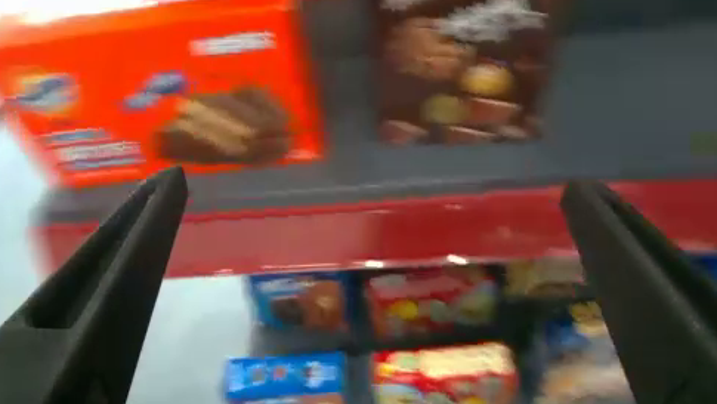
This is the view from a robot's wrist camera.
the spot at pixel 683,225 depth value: 20 centimeters.
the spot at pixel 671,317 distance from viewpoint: 8 centimeters.
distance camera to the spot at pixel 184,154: 23 centimeters.
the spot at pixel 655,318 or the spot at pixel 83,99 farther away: The spot at pixel 83,99.
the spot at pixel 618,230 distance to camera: 10 centimeters.
